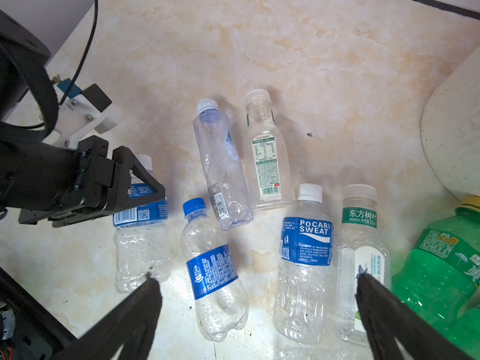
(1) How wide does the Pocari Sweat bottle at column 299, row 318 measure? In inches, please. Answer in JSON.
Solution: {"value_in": 2}
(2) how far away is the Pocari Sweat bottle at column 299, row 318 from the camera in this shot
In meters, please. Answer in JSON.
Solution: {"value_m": 0.21}
